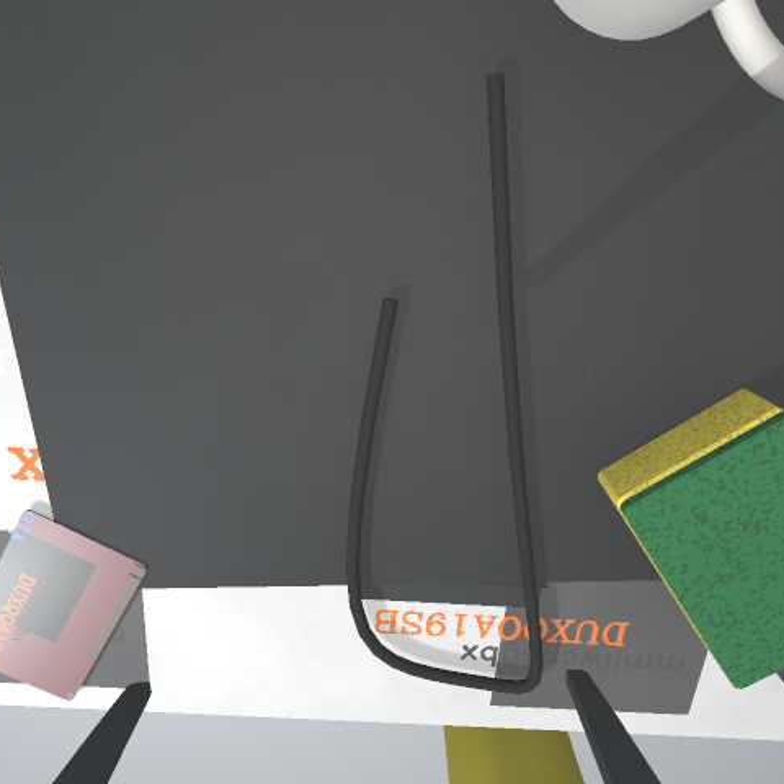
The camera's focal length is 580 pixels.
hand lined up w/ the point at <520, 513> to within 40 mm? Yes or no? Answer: No
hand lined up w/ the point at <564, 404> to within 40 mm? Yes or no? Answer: No
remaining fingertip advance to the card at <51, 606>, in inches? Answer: 3.7 in
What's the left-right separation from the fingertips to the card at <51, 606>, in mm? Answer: Left by 138 mm
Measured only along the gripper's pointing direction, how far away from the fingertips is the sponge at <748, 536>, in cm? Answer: 6.0 cm
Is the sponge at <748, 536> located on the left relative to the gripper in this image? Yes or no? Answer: No
